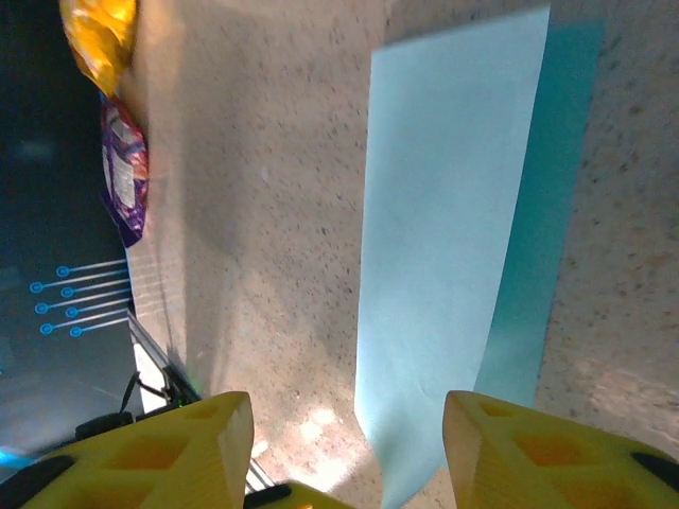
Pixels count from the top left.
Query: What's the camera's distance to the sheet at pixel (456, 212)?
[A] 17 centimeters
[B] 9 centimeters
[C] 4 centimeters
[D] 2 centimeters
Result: [A]
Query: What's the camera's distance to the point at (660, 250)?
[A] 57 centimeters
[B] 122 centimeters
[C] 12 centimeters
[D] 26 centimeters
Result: [C]
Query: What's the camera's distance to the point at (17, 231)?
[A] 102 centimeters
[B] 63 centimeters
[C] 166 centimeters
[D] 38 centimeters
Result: [B]
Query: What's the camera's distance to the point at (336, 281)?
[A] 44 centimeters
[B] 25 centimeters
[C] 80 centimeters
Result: [B]
